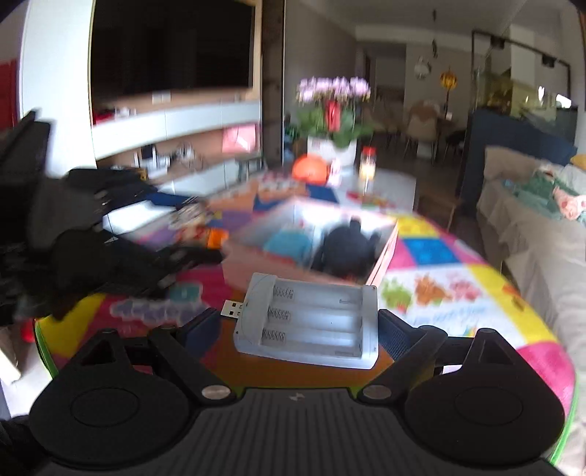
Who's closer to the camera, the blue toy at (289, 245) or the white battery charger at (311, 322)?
The white battery charger
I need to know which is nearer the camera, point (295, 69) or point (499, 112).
Point (499, 112)
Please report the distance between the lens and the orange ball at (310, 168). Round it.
Around 104 cm
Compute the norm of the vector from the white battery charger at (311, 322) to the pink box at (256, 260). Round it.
Around 23 cm
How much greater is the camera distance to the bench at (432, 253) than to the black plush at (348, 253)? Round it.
Around 9 cm
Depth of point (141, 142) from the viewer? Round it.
Around 155 cm
